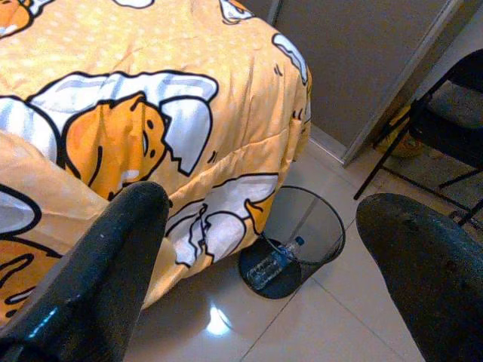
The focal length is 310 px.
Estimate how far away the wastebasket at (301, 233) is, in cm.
87.3
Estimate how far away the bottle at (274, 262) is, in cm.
91.2
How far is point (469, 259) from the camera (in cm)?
6.3
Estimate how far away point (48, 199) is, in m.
0.292
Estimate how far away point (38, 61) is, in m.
0.362
